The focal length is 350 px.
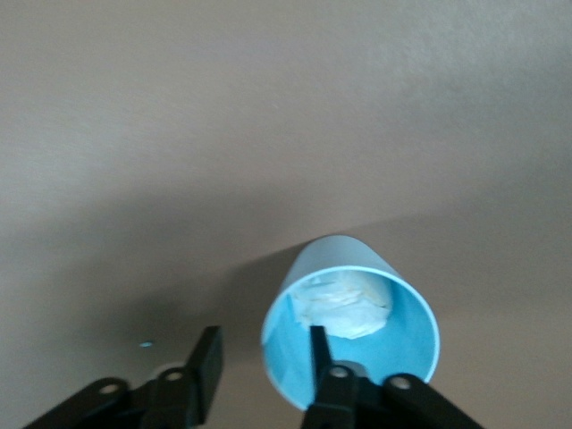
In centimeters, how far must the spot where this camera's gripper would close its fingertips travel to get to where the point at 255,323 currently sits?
8.0

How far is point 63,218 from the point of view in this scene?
0.234m

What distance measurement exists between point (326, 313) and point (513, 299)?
0.123 metres

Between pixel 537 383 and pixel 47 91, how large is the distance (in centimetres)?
37.4

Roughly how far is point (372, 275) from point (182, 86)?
16.0cm

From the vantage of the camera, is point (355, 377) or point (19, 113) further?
point (19, 113)

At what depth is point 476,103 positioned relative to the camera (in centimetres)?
19.6

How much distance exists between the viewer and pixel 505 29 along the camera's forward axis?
0.186 meters

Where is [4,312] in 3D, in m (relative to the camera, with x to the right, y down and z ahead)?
(-0.212, 0.072, 0.256)

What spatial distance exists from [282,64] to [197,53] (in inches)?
1.99

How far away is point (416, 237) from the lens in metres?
0.217

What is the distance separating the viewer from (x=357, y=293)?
205mm

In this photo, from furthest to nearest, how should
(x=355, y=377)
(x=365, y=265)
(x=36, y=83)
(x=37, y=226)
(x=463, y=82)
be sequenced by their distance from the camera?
(x=37, y=226)
(x=36, y=83)
(x=463, y=82)
(x=365, y=265)
(x=355, y=377)

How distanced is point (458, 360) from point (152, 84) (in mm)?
268

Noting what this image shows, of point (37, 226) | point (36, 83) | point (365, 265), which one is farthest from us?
point (37, 226)

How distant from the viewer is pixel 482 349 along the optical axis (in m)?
0.231

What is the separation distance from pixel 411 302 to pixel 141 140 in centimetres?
18.6

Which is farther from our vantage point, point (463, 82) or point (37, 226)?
point (37, 226)

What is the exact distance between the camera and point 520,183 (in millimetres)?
204

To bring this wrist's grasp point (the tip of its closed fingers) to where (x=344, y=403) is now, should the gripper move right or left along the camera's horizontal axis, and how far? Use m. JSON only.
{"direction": "right", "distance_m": 0.026}

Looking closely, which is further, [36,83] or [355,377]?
[36,83]

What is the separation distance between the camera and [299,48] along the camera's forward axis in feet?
0.645

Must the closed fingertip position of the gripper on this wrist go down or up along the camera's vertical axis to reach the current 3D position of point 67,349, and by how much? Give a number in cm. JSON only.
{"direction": "down", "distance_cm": 4.1}

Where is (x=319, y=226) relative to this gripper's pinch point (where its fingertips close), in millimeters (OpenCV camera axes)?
(31, -53, 56)

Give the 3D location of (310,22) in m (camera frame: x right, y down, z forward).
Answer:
(0.013, -0.109, 0.193)

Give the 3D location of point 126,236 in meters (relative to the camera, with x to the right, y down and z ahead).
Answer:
(-0.109, 0.014, 0.233)

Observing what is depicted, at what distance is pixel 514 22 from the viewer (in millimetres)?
185
